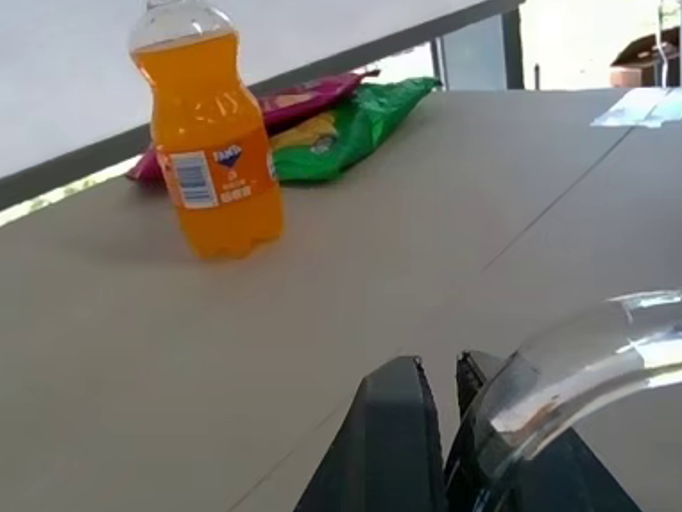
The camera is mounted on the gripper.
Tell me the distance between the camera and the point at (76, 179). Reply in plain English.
The depth is 0.741 m.
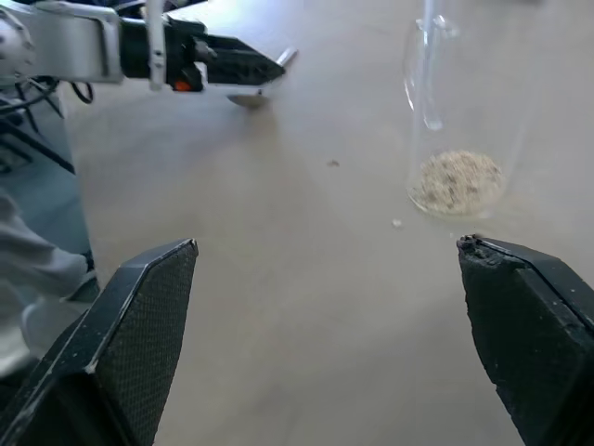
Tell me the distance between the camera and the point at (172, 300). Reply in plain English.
The depth is 0.082 m.
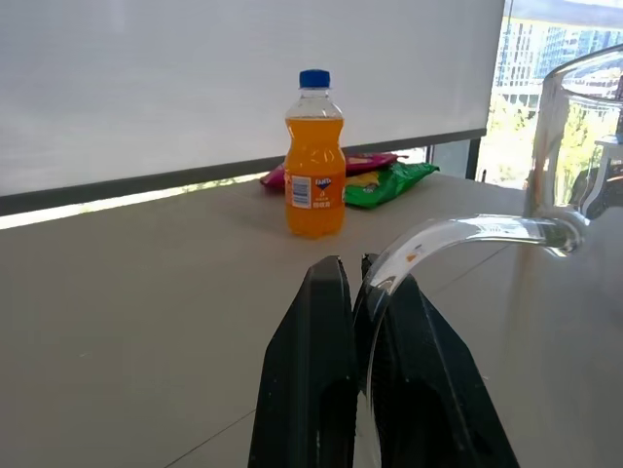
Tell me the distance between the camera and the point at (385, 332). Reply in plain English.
The depth is 0.069 m.
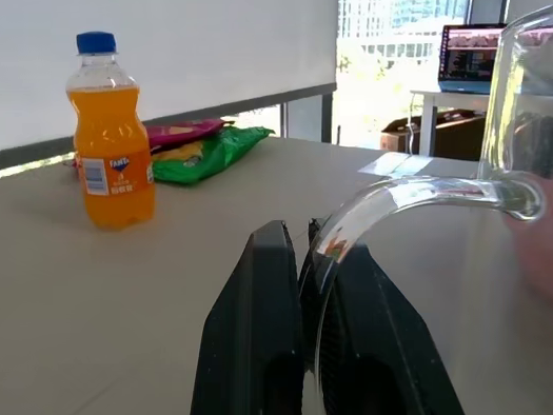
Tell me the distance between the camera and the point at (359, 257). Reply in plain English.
The depth is 0.076 m.
